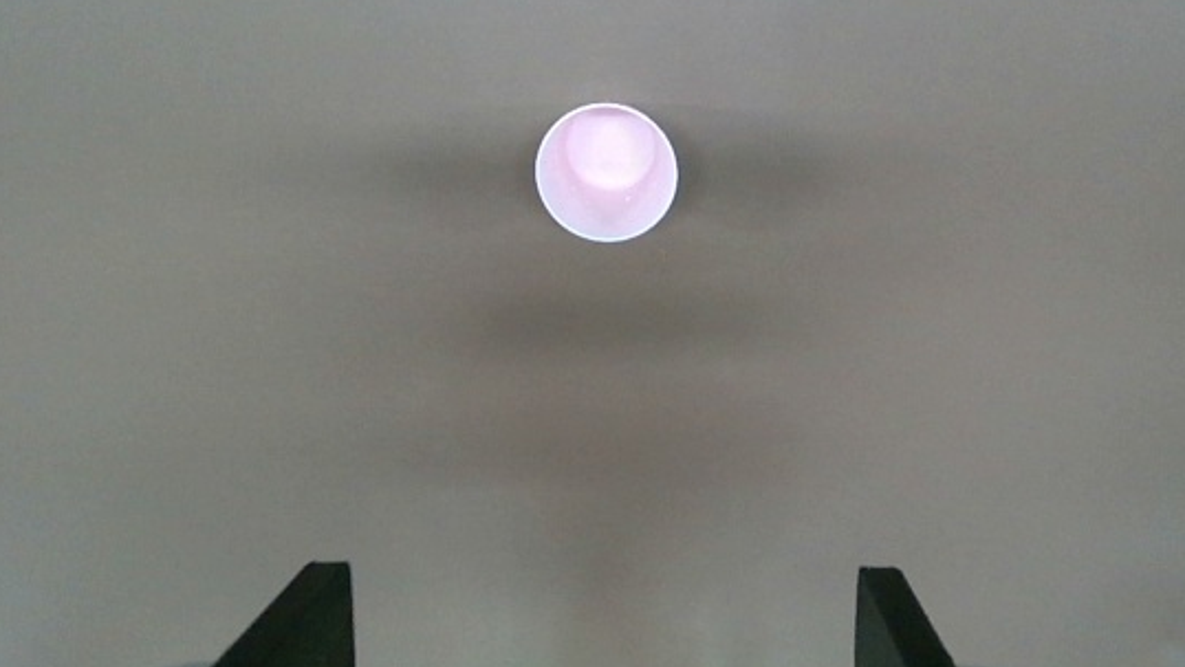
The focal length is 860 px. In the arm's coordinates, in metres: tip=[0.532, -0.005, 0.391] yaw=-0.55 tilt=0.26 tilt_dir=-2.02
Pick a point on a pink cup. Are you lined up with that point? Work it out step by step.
Pink cup: at (609, 170)
Going straight down, the gripper lands at: (628, 149)
Error right in the image ≈ -0.012 m
Error up in the image ≈ -0.013 m
Image right, in the arm's axes = (cos(yaw), sin(yaw)) = (cos(-0.55), sin(-0.55)) = (0.853, -0.523)
Image up, in the arm's axes = (-sin(yaw), cos(yaw)) = (0.523, 0.853)
Move = error right · image right + error up · image up = -0.012 · (0.853, -0.523) + (-0.013) · (0.523, 0.853) = (-0.017, -0.005) m
New position = tip + move = (0.532, -0.005) + (-0.017, -0.005) = (0.515, -0.010) m
Distance to move = √((-0.017)² + (-0.005)²) = 0.018 m
Lined up (within 0.02 m)? 0.018 < 0.02, so yes
